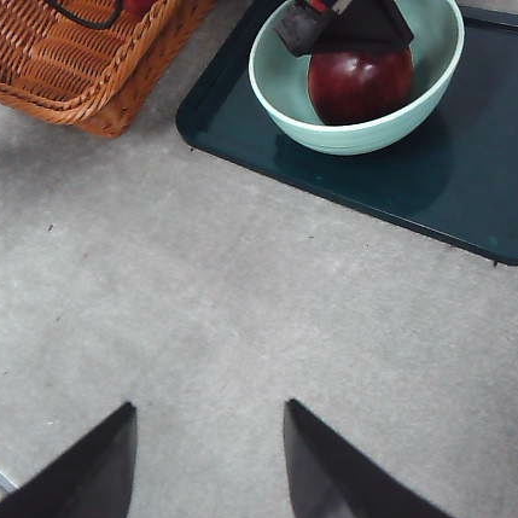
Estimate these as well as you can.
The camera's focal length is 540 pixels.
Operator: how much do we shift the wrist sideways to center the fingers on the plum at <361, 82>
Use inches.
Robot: The lateral move that lines the hand up with the plum at <361, 82> is 3.5 in to the right.
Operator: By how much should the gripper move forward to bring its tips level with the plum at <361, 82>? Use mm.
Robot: In the pointing direction, the distance still to close between the jaws and the plum at <361, 82> is 232 mm.
